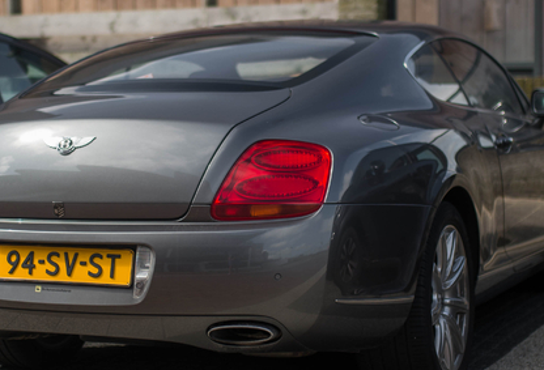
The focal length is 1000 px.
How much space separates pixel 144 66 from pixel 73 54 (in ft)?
23.9

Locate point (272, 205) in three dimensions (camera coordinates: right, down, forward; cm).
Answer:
(0, 6, 307)

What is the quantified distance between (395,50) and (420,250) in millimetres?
968

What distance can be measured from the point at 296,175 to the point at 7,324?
108 centimetres

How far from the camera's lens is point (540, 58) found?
9.64 meters

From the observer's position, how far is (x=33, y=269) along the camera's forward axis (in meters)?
3.19

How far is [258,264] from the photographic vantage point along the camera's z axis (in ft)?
9.86

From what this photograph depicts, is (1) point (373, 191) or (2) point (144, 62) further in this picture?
(2) point (144, 62)

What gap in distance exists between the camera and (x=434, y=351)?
3557 millimetres

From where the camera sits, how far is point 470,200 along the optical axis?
12.9ft

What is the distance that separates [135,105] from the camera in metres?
3.35

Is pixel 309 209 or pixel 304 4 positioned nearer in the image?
pixel 309 209

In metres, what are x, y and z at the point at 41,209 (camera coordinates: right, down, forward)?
(-0.74, 0.08, 3.20)

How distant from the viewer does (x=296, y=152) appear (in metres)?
3.15

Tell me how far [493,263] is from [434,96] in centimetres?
78

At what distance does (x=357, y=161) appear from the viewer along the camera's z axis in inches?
127

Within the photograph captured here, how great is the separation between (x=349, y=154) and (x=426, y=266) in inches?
21.4

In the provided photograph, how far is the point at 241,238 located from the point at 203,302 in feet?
0.75

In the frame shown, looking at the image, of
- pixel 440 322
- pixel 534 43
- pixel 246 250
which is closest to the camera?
pixel 246 250

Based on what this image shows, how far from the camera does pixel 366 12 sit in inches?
386

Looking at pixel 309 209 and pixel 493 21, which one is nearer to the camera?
pixel 309 209

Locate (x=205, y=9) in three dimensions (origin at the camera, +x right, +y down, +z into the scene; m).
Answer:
(-0.69, -1.83, 10.46)

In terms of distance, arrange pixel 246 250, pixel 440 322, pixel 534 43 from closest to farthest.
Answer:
pixel 246 250 → pixel 440 322 → pixel 534 43
